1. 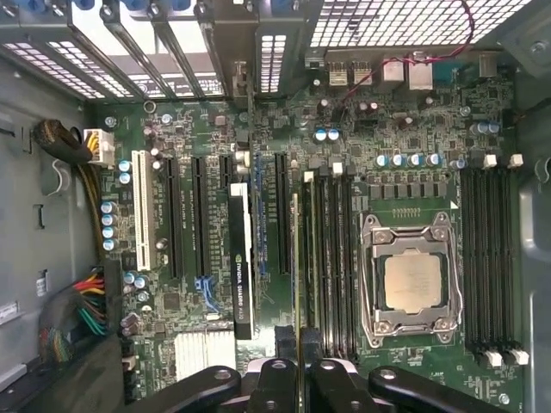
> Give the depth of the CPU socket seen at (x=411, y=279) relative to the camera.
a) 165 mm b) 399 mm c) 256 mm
c
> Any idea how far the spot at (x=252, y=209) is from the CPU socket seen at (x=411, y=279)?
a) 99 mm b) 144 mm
b
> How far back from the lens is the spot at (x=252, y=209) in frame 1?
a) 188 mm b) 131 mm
a
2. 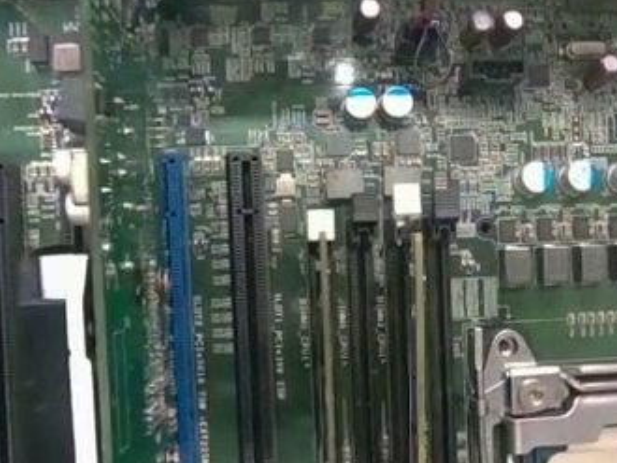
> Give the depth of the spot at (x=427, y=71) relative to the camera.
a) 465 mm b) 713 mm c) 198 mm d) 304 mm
c
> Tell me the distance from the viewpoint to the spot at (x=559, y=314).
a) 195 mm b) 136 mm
a
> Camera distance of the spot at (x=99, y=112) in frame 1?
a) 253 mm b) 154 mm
a
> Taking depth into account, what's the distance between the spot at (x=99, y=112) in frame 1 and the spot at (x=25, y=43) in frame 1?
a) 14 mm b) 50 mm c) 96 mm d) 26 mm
c
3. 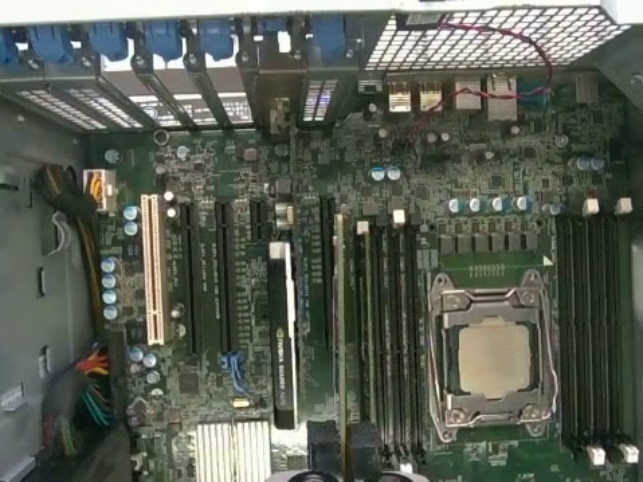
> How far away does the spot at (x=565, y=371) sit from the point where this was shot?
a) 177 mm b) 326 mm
b
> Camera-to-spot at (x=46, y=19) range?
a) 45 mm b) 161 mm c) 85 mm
b
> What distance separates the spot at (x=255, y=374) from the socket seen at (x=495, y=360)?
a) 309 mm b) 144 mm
b
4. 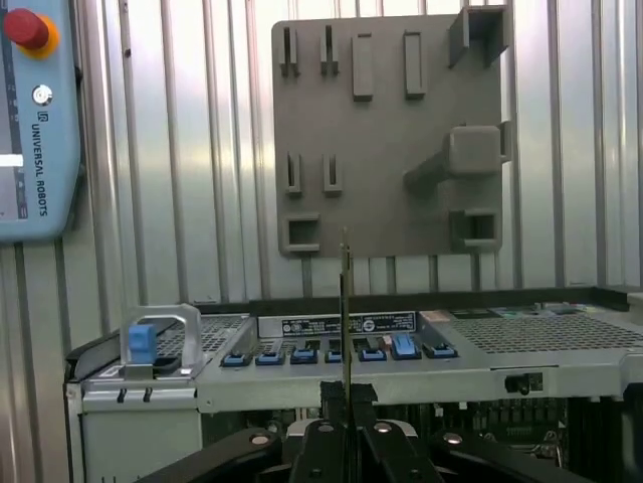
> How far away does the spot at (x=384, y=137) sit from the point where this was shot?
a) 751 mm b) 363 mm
b
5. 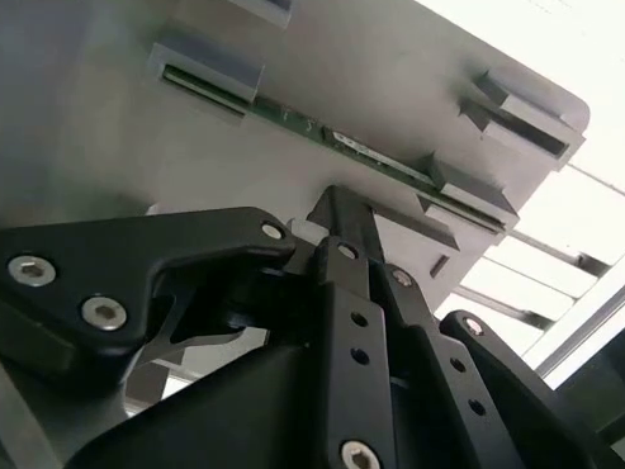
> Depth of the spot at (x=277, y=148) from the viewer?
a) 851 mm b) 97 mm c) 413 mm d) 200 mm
d
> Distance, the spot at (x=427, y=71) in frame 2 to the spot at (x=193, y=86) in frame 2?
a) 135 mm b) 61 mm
b
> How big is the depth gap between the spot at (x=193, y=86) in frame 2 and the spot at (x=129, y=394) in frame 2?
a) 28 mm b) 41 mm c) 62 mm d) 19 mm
c
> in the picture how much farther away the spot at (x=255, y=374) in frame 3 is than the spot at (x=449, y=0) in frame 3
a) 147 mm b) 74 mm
a
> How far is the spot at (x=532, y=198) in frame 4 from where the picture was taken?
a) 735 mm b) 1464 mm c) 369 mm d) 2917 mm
c
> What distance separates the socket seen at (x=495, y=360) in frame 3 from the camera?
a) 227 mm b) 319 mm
b
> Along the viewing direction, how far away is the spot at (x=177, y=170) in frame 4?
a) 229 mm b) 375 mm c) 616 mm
b
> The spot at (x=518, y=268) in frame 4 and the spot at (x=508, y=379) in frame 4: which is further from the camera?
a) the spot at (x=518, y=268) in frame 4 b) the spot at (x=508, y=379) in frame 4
a
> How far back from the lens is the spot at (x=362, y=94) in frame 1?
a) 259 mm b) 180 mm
a
